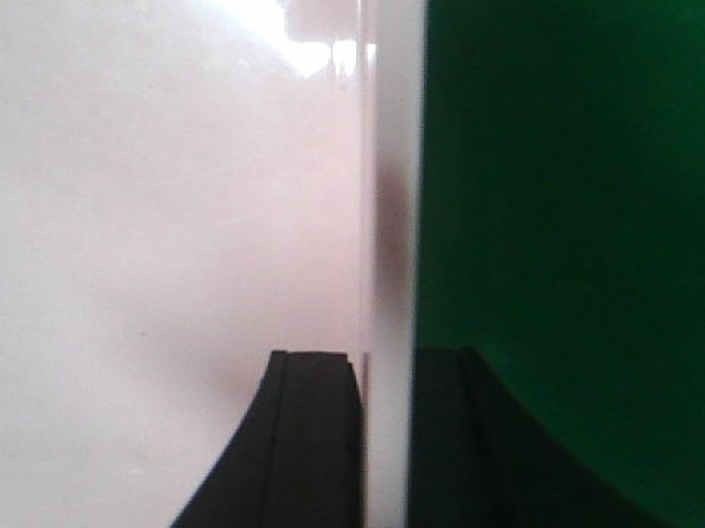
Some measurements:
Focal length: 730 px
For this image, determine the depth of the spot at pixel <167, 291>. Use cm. 21.1cm
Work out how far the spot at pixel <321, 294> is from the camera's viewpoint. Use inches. 8.4in
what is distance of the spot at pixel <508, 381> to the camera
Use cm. 26.4cm
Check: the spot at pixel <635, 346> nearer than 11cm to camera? no
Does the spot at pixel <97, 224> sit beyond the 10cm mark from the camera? yes
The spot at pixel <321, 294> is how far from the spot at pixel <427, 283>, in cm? 6.0cm
